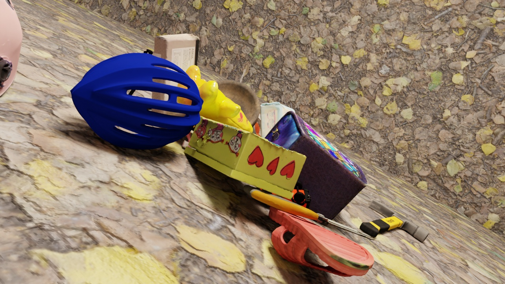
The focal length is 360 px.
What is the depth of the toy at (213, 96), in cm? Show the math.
Opposite edges: (189, 66), (252, 132)
Physical size across the line of sight ≈ 19.4 cm
Apparent size = √((252 − 189)² + (132 − 66)²) = 91 px
Depth = focal length × physical size / apparent size = 360 × 19.4 / 91 = 76.7 cm
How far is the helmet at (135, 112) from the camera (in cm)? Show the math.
Opposite edges: (72, 101), (202, 101)
Physical size across the line of sight ≈ 22.1 cm
Apparent size = 202 − 72 = 130 px
Depth = focal length × physical size / apparent size = 360 × 22.1 / 130 = 61.2 cm
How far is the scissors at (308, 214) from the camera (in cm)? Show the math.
Opposite edges: (244, 190), (374, 239)
Physical size across the line of sight ≈ 22.2 cm
Apparent size = √((374 − 244)² + (239 − 190)²) = 139 px
Depth = focal length × physical size / apparent size = 360 × 22.2 / 139 = 57.5 cm
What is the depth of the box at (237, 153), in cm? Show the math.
Opposite edges: (190, 137), (298, 178)
Physical size across the line of sight ≈ 20.0 cm
Apparent size = √((298 − 190)² + (178 − 137)²) = 116 px
Depth = focal length × physical size / apparent size = 360 × 20.0 / 116 = 62.1 cm
